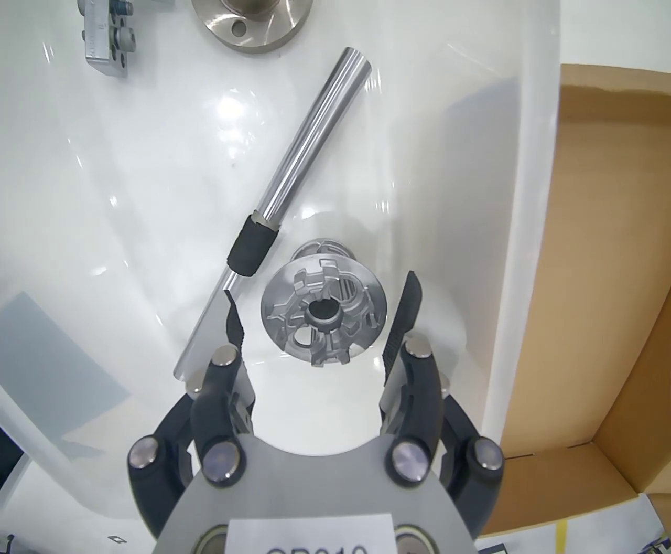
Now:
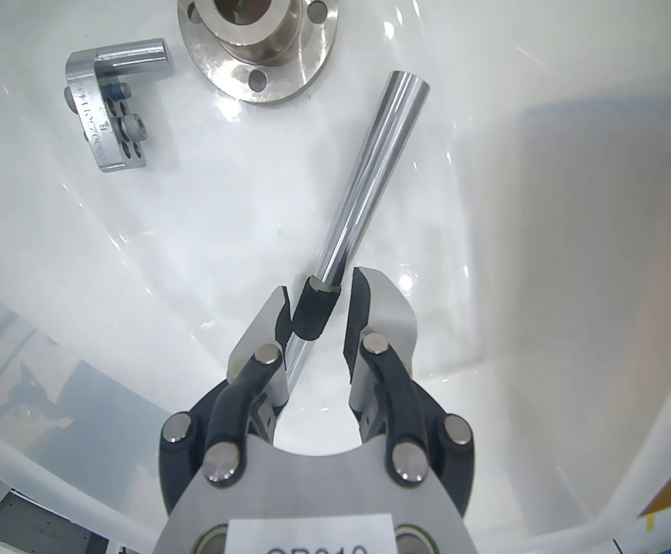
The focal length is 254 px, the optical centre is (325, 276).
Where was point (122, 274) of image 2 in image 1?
[75, 177]
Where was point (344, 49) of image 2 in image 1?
[312, 24]
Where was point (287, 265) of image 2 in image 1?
[234, 198]
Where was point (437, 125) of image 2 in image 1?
[376, 101]
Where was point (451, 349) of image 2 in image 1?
hidden
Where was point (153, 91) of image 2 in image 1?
[151, 19]
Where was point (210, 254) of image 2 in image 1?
[165, 173]
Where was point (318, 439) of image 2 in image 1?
hidden
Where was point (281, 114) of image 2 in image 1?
[253, 62]
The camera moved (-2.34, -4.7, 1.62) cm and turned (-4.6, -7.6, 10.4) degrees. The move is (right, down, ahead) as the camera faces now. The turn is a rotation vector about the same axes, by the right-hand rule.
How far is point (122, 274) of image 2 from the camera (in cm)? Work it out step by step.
In image 1: (75, 177)
Lens distortion: too large to triangulate
Depth ~ 14.9 cm
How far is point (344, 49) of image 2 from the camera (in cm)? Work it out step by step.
In image 1: (312, 24)
Lens distortion: too large to triangulate
Depth ~ 9.8 cm
